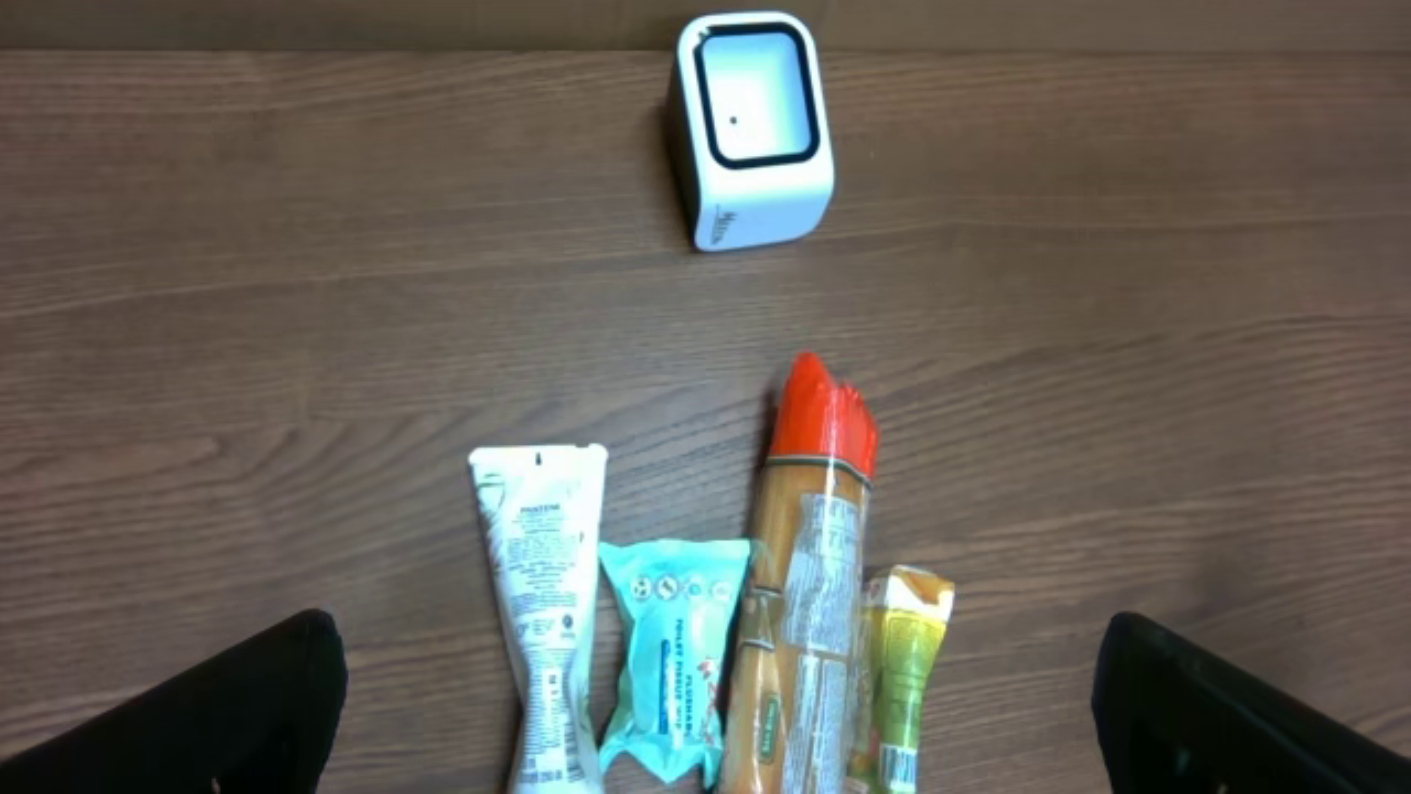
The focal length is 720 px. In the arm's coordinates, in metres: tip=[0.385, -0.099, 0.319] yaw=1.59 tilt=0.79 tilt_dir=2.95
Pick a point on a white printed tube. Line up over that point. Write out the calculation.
White printed tube: at (536, 481)
Where the gripper would land: (581, 633)
Gap right in the picture ≈ -0.028 m
Gap up in the picture ≈ 0.081 m
Picture right, in the arm's axes = (cos(yaw), sin(yaw)) = (cos(1.59), sin(1.59)) = (-0.019, 1.000)
Picture up, in the arm's axes = (-sin(yaw), cos(yaw)) = (-1.000, -0.019)
Move = gap right × picture right + gap up × picture up = -0.028 × (-0.019, 1.000) + 0.081 × (-1.000, -0.019) = (-0.080, -0.030) m
New position = tip + move = (0.385, -0.099) + (-0.080, -0.030) = (0.305, -0.129) m
Distance to move = √((-0.080)² + (-0.030)²) = 0.085 m
Lined up to begin with (within 0.02 m)? 0.085 ≥ 0.02, so no
